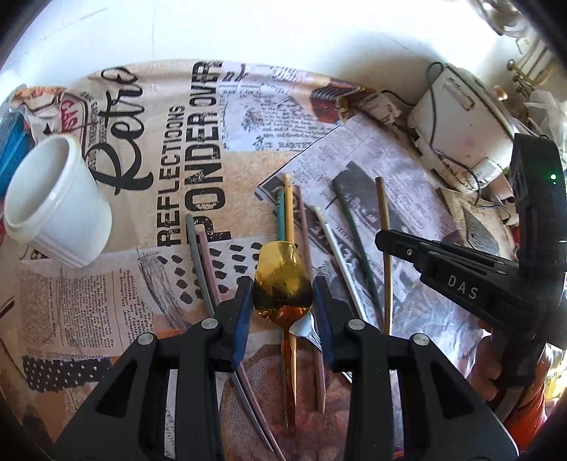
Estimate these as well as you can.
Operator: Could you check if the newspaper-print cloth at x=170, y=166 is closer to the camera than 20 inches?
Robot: yes
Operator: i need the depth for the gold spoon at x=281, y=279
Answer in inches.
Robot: approx. 5 inches
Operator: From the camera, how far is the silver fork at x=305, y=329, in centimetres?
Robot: approx. 17 centimetres
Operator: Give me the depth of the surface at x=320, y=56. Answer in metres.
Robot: approx. 0.28 metres
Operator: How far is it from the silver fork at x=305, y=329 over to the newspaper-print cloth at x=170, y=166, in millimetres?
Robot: approx. 212 millimetres
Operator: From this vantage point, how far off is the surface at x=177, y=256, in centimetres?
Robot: approx. 17 centimetres
